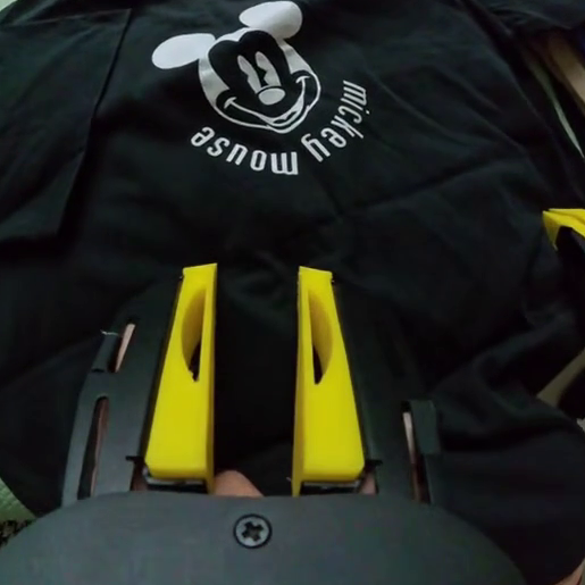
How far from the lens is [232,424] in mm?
229

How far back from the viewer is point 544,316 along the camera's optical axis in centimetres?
26.6

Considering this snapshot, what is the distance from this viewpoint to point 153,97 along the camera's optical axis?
0.23 metres

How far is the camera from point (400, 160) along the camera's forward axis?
26.4cm

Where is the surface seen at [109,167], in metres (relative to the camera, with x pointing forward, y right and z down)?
(0.224, -0.150, -0.105)

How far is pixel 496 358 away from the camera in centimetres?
25.3

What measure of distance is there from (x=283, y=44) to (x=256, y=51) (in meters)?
0.03

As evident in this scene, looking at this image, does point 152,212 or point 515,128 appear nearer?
point 152,212

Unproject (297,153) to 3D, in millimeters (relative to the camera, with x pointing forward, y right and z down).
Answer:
(253, 6, -116)

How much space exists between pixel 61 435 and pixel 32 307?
112 millimetres

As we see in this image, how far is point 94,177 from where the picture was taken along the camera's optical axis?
0.725 ft

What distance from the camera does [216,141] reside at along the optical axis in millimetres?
245

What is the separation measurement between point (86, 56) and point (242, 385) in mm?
351

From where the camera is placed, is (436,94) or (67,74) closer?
(67,74)

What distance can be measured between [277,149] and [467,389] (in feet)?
0.86

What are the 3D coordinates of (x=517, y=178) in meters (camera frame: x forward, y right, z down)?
(0.278, 0.238, -0.117)

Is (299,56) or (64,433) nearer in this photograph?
(64,433)

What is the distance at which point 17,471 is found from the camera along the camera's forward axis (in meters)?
0.20

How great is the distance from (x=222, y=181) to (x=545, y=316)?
0.33 m

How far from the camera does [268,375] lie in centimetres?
23.2

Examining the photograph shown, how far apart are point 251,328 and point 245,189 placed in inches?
4.29
